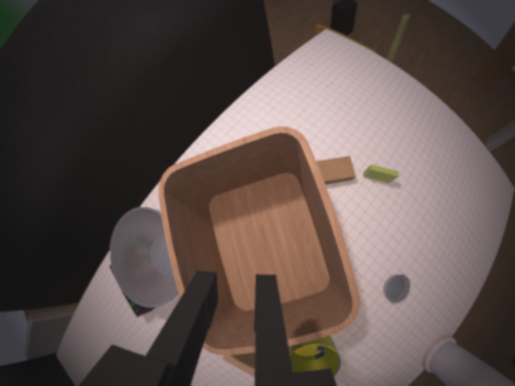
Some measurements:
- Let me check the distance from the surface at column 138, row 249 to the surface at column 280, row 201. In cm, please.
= 30.5
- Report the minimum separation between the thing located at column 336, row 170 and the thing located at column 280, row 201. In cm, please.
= 1.8
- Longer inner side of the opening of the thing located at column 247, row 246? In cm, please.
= 21.7
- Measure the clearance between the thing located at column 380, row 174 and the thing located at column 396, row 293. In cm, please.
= 16.7
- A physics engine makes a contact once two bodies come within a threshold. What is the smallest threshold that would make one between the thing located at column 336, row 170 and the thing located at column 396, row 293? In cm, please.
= 19.0
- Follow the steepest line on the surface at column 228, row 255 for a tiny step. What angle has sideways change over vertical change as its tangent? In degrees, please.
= 90
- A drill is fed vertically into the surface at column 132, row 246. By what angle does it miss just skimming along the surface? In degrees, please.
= 34
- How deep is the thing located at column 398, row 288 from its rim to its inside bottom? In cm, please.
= 1.5
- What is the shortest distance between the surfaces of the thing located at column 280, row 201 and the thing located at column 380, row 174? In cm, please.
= 11.0
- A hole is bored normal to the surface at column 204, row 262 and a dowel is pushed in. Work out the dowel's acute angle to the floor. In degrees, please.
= 0
